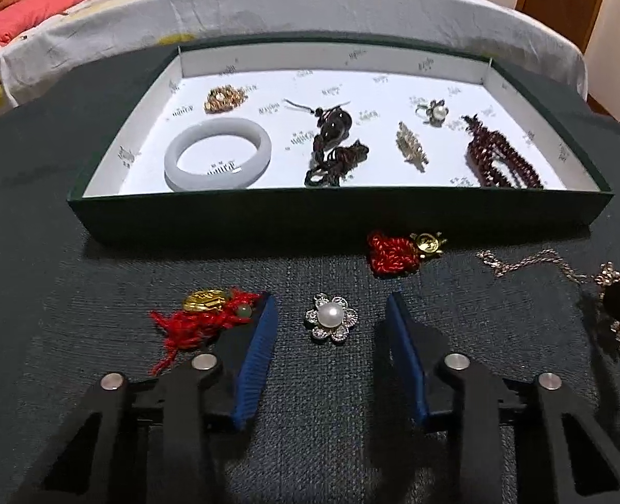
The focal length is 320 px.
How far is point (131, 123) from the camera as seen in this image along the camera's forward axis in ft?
0.599

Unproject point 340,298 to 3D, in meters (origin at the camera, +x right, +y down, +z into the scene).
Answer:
(0.013, 0.020, 0.135)

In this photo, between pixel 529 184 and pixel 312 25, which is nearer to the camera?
pixel 529 184

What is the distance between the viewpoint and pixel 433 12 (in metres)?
0.386

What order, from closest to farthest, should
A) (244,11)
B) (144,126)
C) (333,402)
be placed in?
(333,402)
(144,126)
(244,11)

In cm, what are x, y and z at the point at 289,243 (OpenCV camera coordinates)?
(-1.0, -0.4, 15.5)

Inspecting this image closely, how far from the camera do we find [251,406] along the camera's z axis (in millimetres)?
78

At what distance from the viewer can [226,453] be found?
99 millimetres

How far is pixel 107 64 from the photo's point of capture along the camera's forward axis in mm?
343

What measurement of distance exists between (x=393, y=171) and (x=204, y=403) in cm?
16.4

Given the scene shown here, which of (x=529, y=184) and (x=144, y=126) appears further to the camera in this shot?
(x=144, y=126)

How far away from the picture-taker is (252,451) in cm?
10.1

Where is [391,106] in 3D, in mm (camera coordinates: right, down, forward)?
(65, -118, 233)

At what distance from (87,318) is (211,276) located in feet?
0.229

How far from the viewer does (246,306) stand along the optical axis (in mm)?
123

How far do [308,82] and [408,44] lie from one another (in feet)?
0.360

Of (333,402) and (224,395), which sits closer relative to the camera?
(224,395)

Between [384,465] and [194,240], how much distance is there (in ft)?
0.426

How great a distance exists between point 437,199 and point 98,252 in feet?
0.576

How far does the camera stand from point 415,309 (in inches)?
5.33

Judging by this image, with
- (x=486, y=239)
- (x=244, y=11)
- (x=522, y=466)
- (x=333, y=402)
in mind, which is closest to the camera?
(x=522, y=466)

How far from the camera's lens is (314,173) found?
17.9cm

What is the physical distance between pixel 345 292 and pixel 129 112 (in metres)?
0.183
